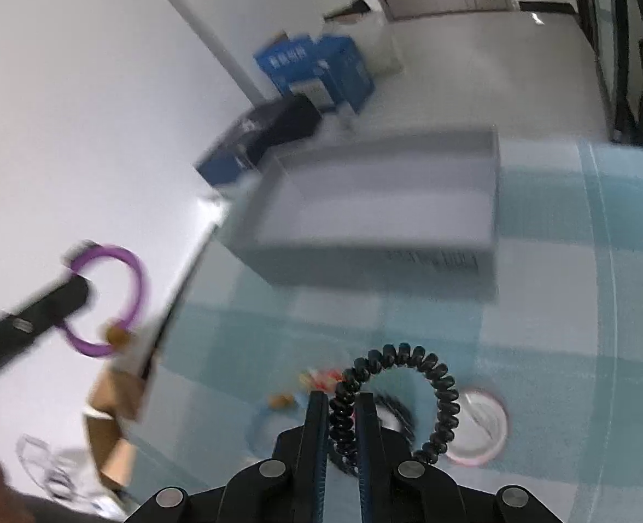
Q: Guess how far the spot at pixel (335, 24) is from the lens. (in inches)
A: 43.4
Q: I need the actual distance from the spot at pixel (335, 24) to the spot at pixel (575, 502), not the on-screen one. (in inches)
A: 57.8
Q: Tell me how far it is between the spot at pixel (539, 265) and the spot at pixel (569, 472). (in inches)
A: 5.1
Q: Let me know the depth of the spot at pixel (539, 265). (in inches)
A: 7.3
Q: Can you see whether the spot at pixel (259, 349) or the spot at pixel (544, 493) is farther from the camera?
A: spot at pixel (259, 349)
